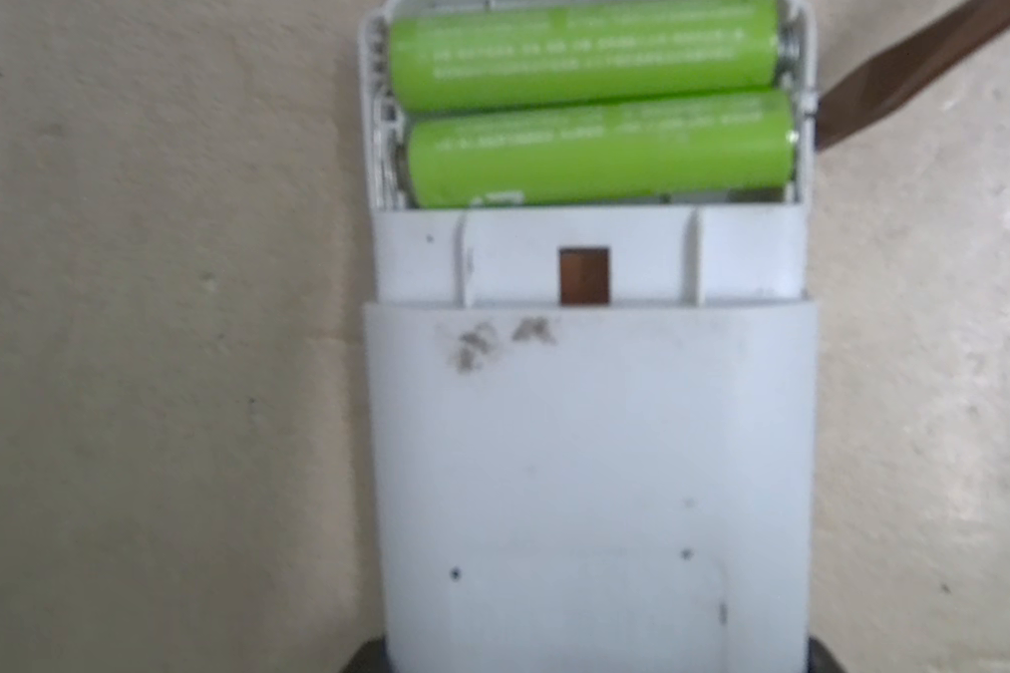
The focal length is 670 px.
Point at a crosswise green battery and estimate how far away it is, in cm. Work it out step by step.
Position in the image: (696, 44)
Edges: (388, 67), (779, 38)
Size in the image = √((779 - 388)² + (67 - 38)²) = 392 px
True size ≈ 4.4 cm
Distance from the camera = focal length · true size / size in the image = 670 · 4.4 / 392 = 7.5 cm
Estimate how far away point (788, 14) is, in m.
0.079
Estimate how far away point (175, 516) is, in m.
0.101
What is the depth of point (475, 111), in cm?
8.5
